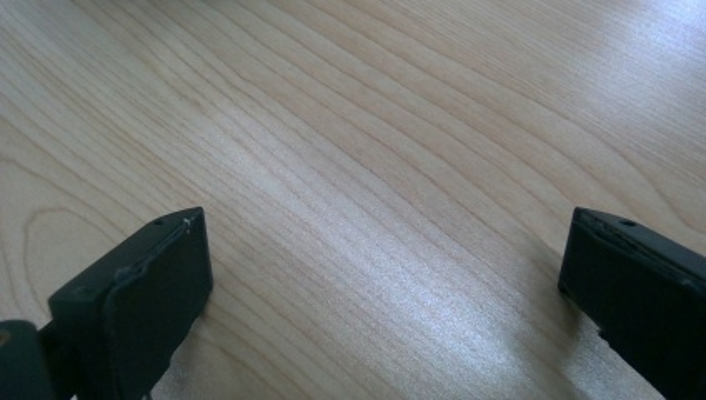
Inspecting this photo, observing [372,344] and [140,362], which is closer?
[140,362]

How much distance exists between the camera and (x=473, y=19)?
0.145 meters

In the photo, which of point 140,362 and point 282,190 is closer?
point 140,362

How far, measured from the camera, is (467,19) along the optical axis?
0.475 feet

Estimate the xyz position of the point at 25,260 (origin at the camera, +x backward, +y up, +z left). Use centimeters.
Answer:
(-10.1, -1.7, 9.2)

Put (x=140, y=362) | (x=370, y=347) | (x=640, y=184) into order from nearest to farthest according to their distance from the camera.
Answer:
1. (x=140, y=362)
2. (x=370, y=347)
3. (x=640, y=184)

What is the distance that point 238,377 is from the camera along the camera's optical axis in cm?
8.8

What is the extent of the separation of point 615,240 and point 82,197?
13.9cm

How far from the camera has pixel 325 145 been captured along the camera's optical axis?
11.8 centimetres

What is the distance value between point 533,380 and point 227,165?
103 mm

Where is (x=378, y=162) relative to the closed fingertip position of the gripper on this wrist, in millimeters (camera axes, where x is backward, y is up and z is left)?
(-2, 18, 0)

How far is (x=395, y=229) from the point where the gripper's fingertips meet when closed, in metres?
0.009

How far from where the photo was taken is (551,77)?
5.13 inches

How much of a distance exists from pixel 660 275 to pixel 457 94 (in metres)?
0.085

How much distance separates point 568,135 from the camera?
11.9cm

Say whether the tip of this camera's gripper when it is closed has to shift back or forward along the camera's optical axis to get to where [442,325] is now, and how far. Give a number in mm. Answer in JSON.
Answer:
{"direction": "back", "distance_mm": 19}

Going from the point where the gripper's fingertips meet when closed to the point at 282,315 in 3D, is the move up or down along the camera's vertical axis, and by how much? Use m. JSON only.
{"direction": "down", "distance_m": 0.024}

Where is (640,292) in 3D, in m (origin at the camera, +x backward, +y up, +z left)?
(-0.064, -0.017, -0.051)

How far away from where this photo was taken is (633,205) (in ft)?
0.353

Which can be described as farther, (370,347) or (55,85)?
(55,85)

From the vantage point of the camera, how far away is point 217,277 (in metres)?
0.099

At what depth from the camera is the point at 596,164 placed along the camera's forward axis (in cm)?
11.4

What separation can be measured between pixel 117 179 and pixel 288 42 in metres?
0.078

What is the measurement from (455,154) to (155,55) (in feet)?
0.383

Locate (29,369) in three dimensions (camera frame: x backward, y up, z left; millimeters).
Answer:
(-46, -22, 42)

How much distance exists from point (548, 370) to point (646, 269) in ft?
0.130

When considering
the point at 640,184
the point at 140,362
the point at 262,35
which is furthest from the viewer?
the point at 262,35
